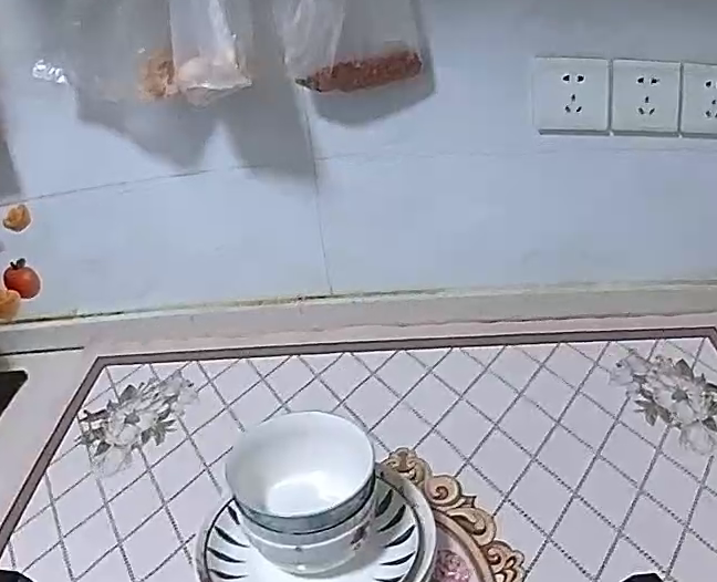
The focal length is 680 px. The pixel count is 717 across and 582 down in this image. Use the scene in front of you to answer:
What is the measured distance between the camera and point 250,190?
2.660 feet

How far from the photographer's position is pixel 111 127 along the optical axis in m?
0.77

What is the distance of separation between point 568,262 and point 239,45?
1.545 ft

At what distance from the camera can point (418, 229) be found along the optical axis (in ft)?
2.71

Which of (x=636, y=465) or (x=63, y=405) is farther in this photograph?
(x=63, y=405)

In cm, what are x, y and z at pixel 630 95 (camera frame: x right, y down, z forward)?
(30.8, -23.0, 72.2)

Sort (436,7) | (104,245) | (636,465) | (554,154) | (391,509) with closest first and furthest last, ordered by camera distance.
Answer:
(391,509) < (636,465) < (436,7) < (554,154) < (104,245)

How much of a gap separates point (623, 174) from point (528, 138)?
0.12 meters

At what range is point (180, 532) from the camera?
1.957ft

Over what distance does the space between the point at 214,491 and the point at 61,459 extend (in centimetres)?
20.2

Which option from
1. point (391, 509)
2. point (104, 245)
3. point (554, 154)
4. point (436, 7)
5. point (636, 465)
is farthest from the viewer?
point (104, 245)

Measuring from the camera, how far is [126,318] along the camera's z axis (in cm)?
89.6

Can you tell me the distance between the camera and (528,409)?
2.329ft

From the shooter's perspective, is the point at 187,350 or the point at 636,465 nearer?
the point at 636,465

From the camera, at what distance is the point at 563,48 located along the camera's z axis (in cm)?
70.3

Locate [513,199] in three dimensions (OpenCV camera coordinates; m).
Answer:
(0.184, -0.111, 0.800)

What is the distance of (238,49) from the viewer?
63.0 cm

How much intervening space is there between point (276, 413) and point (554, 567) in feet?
1.16

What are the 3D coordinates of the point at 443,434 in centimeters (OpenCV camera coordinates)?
(8.7, 14.5, 68.7)

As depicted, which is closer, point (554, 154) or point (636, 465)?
point (636, 465)

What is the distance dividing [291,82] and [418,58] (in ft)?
0.47

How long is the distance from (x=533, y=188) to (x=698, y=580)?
474 millimetres

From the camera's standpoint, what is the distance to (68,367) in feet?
2.88
